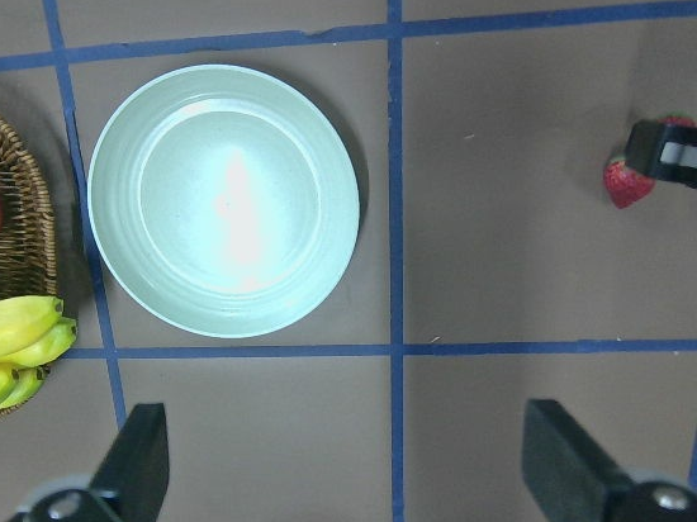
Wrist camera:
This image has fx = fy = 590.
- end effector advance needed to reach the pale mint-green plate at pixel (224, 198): 0.291 metres
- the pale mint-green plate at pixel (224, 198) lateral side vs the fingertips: left
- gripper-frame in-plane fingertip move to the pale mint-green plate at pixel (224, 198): 0.075 metres left / 0.032 metres up
